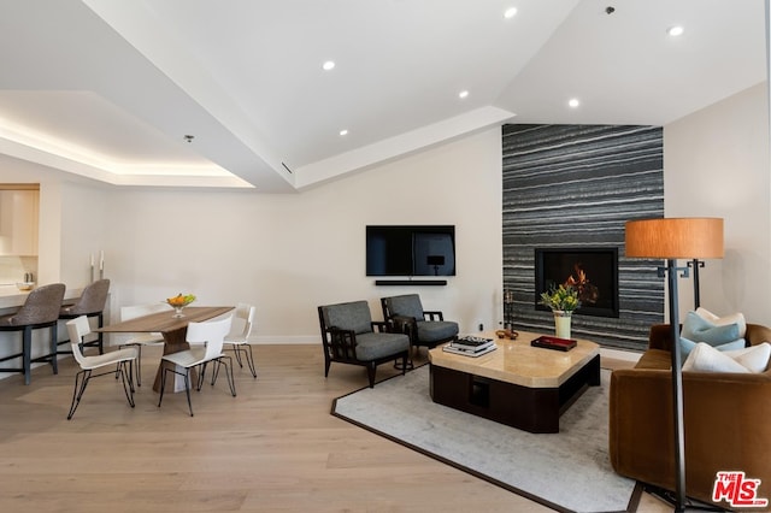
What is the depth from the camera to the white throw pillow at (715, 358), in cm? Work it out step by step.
Edge pixels: (682, 368), (749, 371)
Actual size across the line of sight ≈ 39.0 cm
Apparent size = sqrt((749 - 682)^2 + (371 - 368)^2) = 67 px
Focal length ≈ 360 px
Distance from the camera = focal length * actual size / apparent size = 360 * 39.0 / 67 = 209.6 cm
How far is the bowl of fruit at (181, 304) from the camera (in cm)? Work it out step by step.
Edge pixels: (173, 310), (194, 295)
Actual size across the line of sight ≈ 28.0 cm
Apparent size = sqrt((194 - 173)^2 + (310 - 295)^2) = 26 px
Distance from the camera = focal length * actual size / apparent size = 360 * 28.0 / 26 = 387.7 cm
